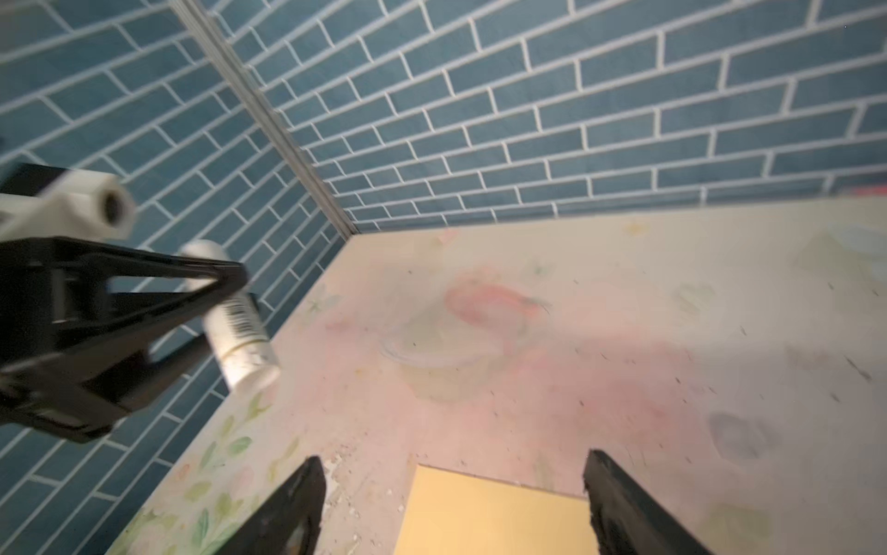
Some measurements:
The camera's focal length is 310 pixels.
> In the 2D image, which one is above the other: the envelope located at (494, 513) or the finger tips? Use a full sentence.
In the 2D image, the finger tips are above the envelope located at (494, 513).
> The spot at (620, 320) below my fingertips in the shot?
Nope.
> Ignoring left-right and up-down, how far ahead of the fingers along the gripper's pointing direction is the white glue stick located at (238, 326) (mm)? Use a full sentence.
The forward distance from the fingertips along the approach axis to the white glue stick located at (238, 326) is 81 mm.
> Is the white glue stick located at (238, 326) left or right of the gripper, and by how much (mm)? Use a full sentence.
Measured left/right from the fingertips, the white glue stick located at (238, 326) sits 112 mm left.
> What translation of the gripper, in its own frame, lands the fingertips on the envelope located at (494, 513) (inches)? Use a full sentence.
The fingertips will meet the envelope located at (494, 513) after a gripper-frame move of 1.7 in right, 9.1 in down and 4.7 in forward.
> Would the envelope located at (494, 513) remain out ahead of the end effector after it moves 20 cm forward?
Nope.
